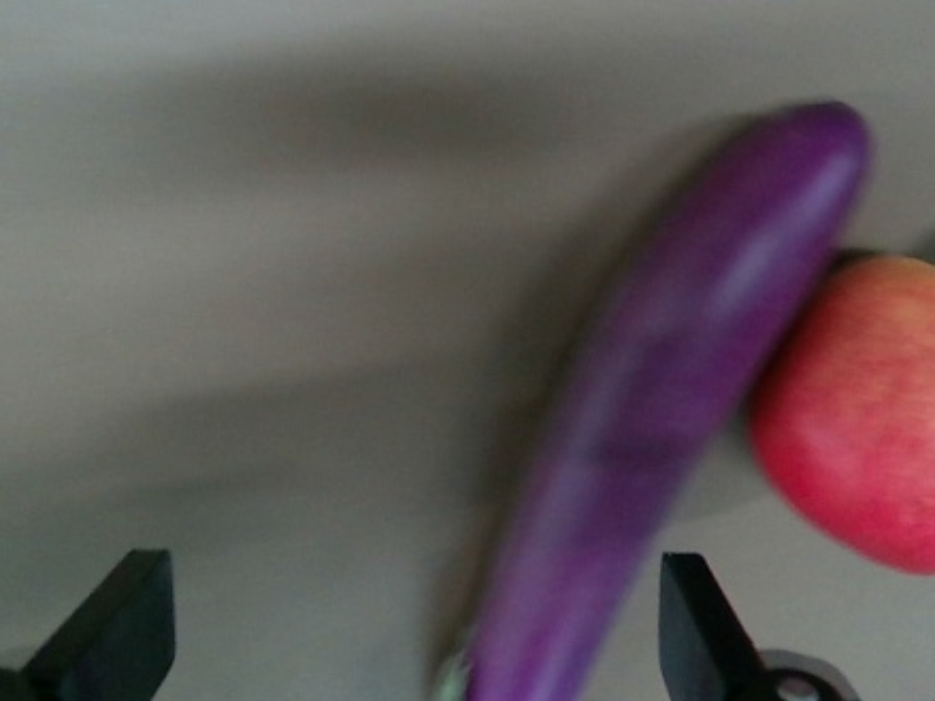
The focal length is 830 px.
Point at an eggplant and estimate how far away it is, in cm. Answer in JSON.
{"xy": [699, 307], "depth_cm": 18.7}
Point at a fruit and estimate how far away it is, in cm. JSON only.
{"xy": [925, 418], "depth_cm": 18.7}
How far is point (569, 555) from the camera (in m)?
0.207
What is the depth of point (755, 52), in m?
0.201
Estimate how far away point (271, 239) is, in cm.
19.8
